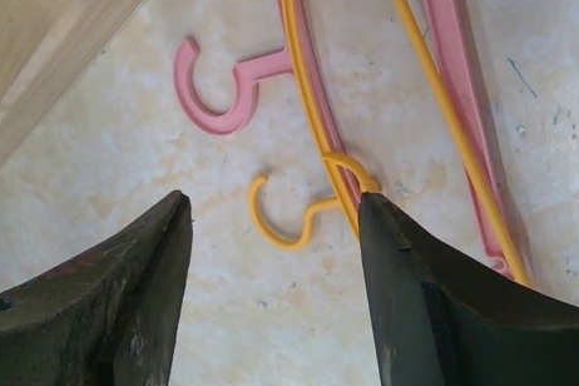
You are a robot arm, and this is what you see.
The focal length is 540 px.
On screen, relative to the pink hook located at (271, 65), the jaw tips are lower.
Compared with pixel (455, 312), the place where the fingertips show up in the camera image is higher.
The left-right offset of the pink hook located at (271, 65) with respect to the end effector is 1.0 cm left.
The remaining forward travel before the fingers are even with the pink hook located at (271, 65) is 18.6 cm.
